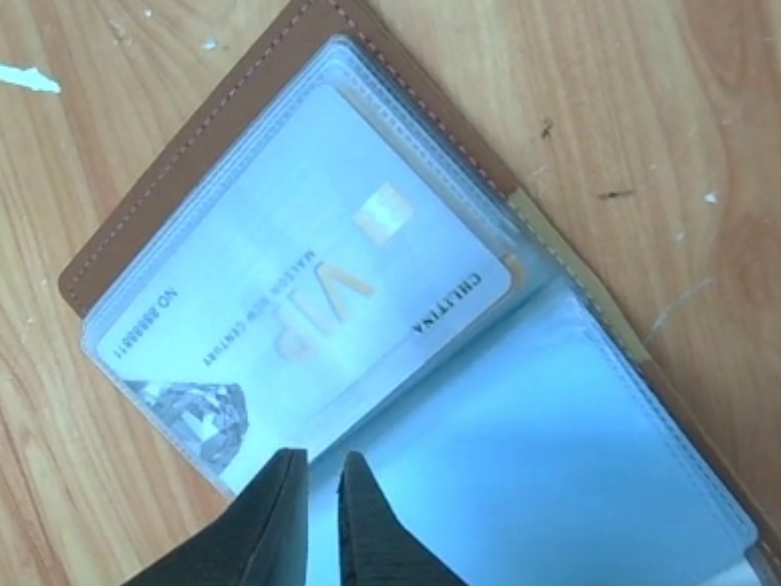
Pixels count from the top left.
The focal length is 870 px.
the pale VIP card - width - 55 mm
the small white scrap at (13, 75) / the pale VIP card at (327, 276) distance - 95 mm
